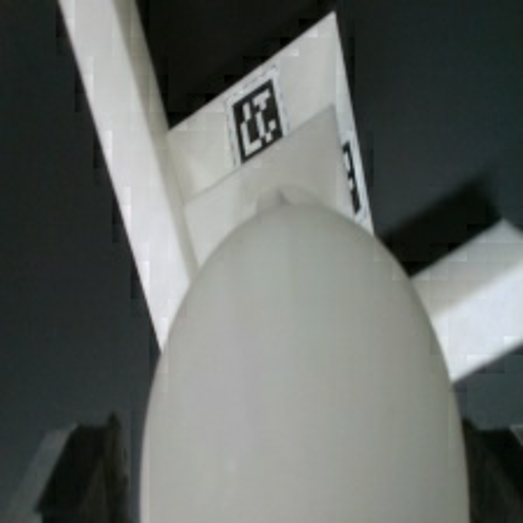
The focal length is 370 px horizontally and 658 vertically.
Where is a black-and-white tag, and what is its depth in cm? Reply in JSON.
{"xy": [257, 117], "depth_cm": 16.8}
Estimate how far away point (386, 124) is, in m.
0.185
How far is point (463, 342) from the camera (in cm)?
17.0
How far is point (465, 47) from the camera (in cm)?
17.9
